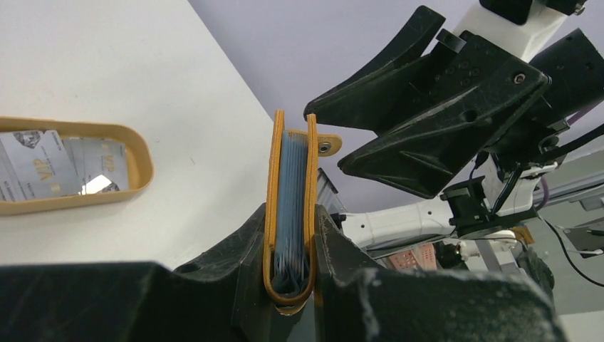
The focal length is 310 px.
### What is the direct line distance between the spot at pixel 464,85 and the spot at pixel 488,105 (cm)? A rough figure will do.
The vector from the spot at pixel 464,85 to the spot at pixel 488,105 has a length of 4cm.

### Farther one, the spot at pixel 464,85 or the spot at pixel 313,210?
Comparing the spot at pixel 313,210 and the spot at pixel 464,85, the more distant object is the spot at pixel 464,85.

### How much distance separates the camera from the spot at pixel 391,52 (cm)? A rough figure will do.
The picture puts the spot at pixel 391,52 at a depth of 22cm.

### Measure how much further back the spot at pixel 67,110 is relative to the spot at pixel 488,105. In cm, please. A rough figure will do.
Along the optical axis, the spot at pixel 67,110 is offset behind the spot at pixel 488,105 by 24cm.

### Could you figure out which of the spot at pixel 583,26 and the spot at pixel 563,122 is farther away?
Out of the spot at pixel 583,26 and the spot at pixel 563,122, the one further from the camera is the spot at pixel 583,26.

